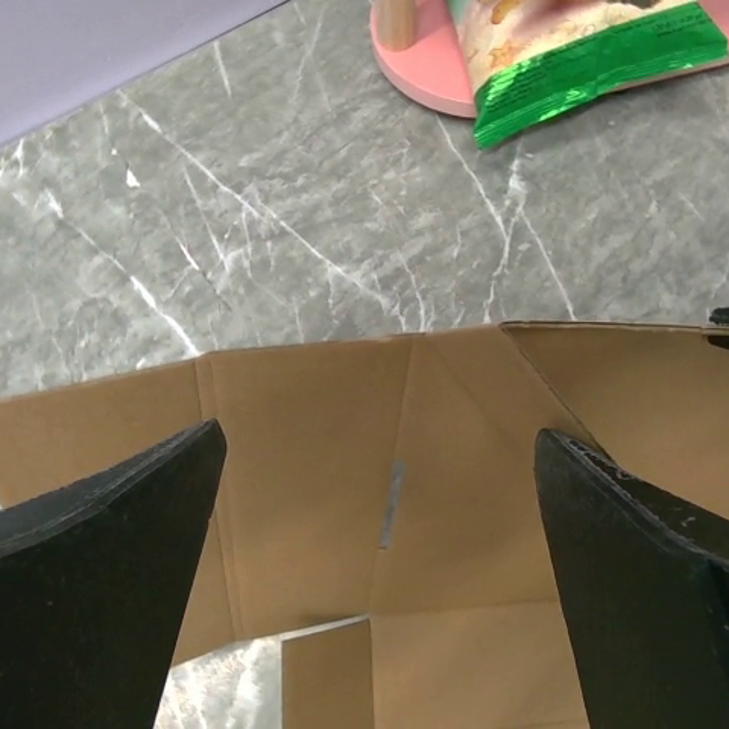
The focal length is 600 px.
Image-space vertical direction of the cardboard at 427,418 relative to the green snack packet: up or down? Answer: down
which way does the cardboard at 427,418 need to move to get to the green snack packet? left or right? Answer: right
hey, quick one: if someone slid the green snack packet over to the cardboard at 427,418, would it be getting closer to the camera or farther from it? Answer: closer
